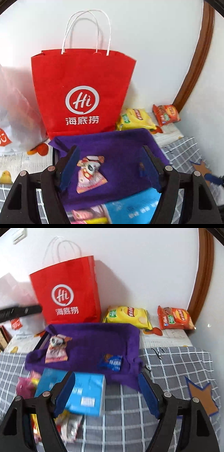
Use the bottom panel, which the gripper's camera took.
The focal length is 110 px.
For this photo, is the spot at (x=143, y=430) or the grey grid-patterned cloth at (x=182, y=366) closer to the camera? spot at (x=143, y=430)
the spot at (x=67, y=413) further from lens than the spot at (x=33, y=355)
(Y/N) N
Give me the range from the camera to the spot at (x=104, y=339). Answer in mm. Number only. 360
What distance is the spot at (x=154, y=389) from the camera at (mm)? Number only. 76
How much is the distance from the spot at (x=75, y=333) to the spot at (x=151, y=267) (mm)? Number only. 403
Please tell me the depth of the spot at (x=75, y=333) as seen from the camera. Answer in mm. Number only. 388
